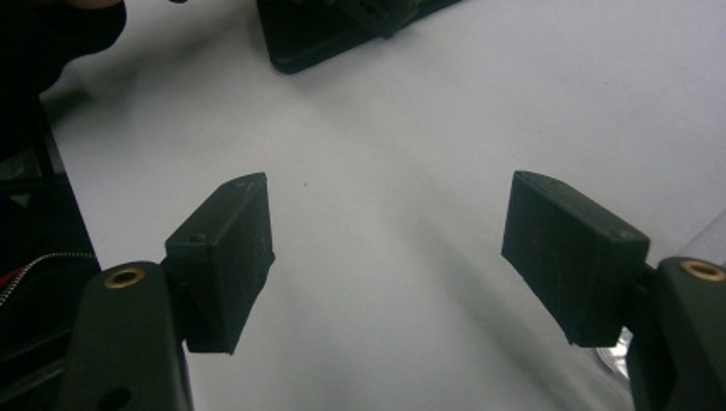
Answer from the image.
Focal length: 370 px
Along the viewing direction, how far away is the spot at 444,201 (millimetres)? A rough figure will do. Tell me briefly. Maybe 163 millimetres.
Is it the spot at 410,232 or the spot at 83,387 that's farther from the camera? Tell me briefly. Probably the spot at 410,232.
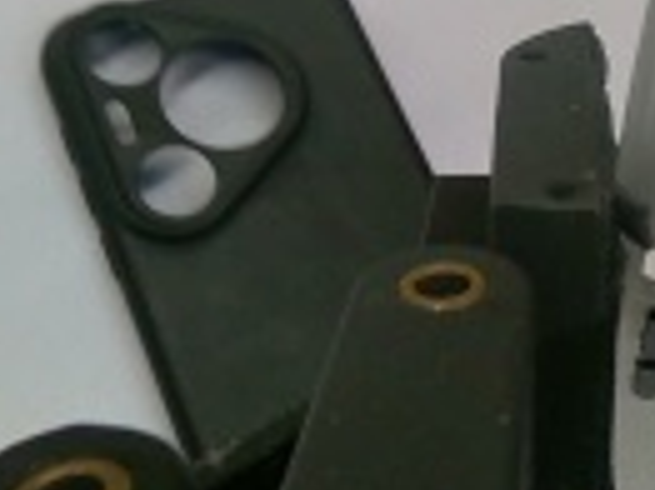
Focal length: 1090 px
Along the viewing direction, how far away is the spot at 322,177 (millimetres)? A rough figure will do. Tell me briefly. Maybe 265 millimetres.
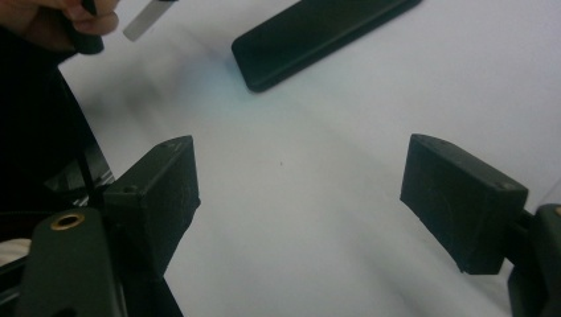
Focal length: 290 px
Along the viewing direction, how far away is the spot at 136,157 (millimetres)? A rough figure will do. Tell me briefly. Maybe 268 millimetres.
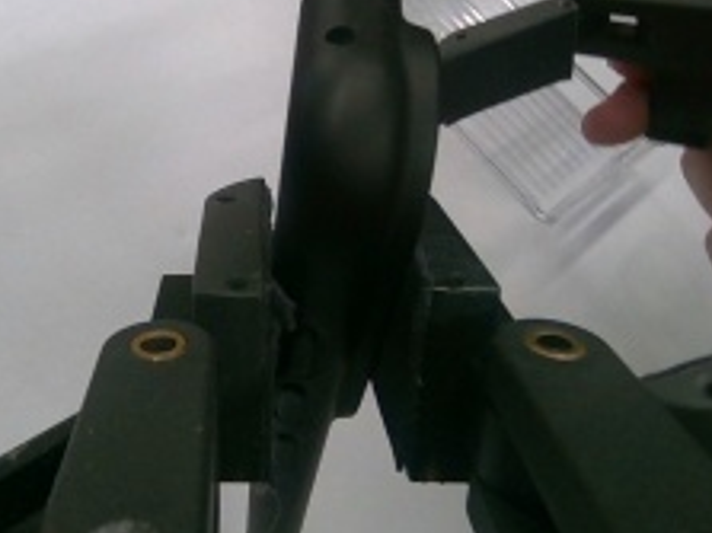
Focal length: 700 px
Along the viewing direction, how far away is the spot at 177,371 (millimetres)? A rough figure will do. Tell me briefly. Maybe 68 millimetres.
